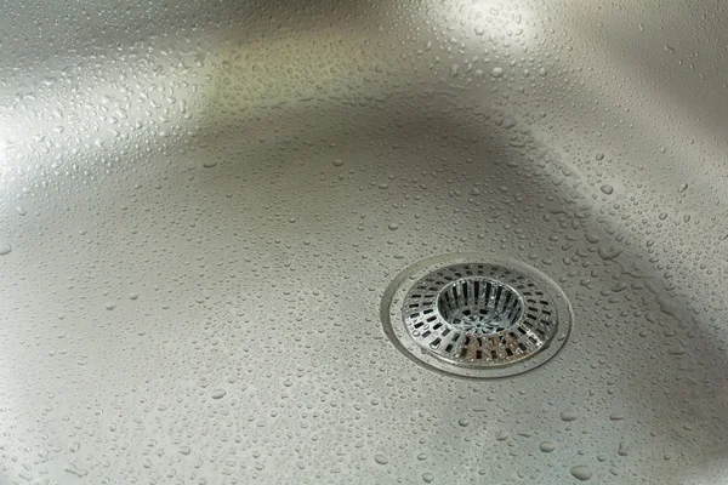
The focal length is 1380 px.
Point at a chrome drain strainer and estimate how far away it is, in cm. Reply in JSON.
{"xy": [477, 315], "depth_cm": 62.8}
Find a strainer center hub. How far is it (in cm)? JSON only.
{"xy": [479, 306], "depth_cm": 63.1}
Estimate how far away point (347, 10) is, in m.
0.717
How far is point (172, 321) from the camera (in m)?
0.616
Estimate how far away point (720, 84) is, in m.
0.651
